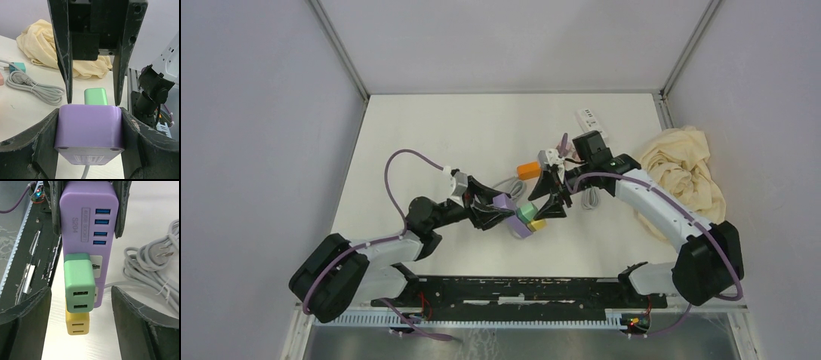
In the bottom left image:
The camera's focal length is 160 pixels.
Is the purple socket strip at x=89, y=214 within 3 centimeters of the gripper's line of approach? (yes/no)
no
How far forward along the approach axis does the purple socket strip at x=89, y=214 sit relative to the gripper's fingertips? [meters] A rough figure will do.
Around 0.04 meters to go.
